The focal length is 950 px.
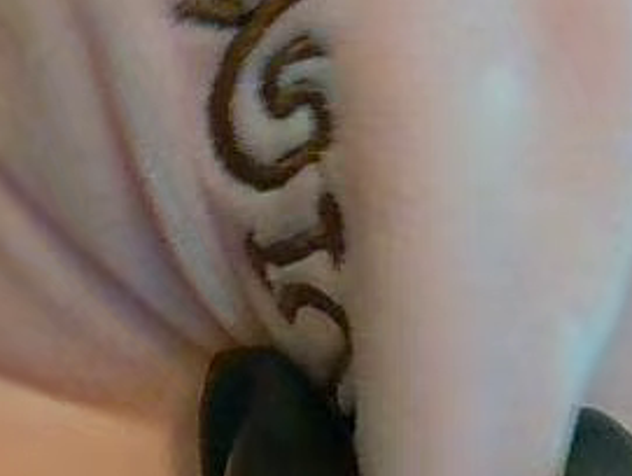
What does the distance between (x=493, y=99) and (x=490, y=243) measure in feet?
0.04

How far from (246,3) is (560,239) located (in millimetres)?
33

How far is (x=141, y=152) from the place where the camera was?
0.09 metres

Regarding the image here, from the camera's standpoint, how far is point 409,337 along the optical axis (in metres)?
0.07

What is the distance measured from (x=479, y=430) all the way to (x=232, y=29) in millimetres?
39

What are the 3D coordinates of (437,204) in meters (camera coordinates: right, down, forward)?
(0.010, -0.002, 0.076)

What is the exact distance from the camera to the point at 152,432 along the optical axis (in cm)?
10.6

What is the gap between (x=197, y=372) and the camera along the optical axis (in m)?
0.10

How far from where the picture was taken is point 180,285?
0.09 m

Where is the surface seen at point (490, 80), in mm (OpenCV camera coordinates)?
(14, -12, 79)

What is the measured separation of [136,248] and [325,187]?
0.02 meters

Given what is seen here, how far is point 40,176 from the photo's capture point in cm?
9.4

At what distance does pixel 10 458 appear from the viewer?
10.8cm

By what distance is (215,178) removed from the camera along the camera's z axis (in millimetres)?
85

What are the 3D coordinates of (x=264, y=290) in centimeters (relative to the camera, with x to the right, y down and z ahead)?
(-0.5, 0.5, 8.8)

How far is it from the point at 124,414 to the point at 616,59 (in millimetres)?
63

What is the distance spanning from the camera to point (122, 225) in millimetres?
92
